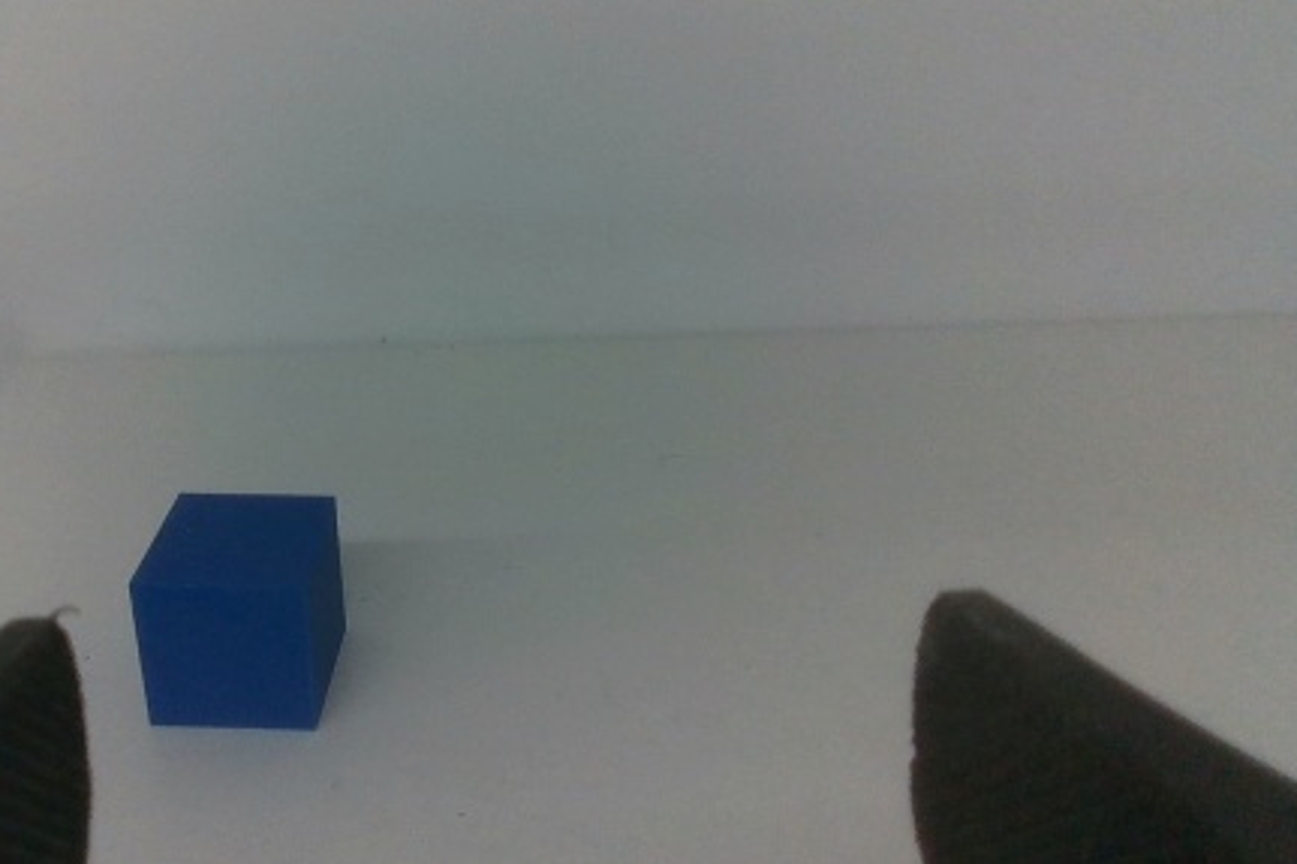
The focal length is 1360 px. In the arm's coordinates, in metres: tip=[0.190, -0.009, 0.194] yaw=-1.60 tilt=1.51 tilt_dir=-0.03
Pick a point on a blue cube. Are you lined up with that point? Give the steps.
Blue cube: at (236, 579)
Where the gripper would land if it went straight down: below the image
Error right in the image ≈ -0.068 m
Error up in the image ≈ 0.226 m
Image right, in the arm's axes = (cos(yaw), sin(yaw)) = (cos(-1.60), sin(-1.60)) = (-0.029, -1.000)
Image up, in the arm's axes = (-sin(yaw), cos(yaw)) = (1.000, -0.029)
Move = error right × image right + error up × image up = -0.068 × (-0.029, -1.000) + 0.226 × (1.000, -0.029) = (0.228, 0.061) m
New position = tip + move = (0.190, -0.009) + (0.228, 0.061) = (0.418, 0.052) m
Distance to move = √(0.228² + 0.061²) = 0.236 m
Lined up (within 0.02 m)? 0.236 ≥ 0.02, so no
